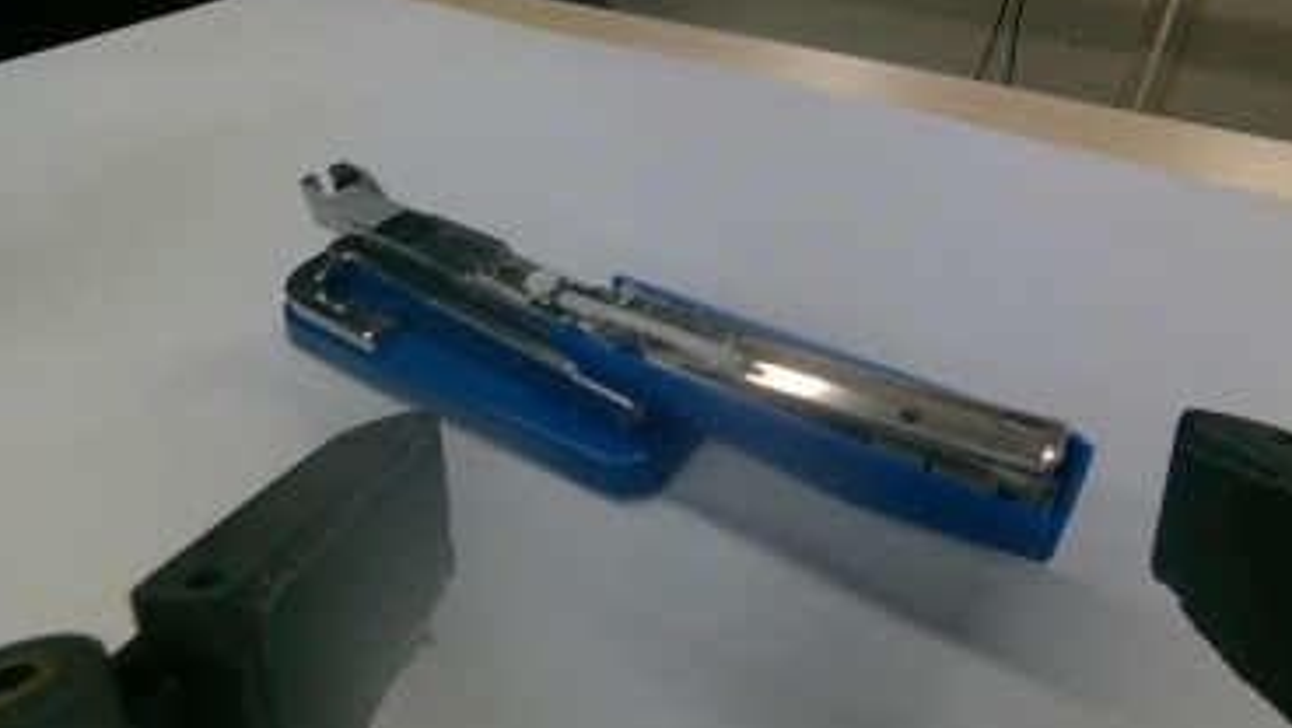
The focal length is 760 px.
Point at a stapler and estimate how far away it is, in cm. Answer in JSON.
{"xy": [691, 390], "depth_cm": 15.9}
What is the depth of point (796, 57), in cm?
43.6
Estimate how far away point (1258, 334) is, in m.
0.211
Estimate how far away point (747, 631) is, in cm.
15.1
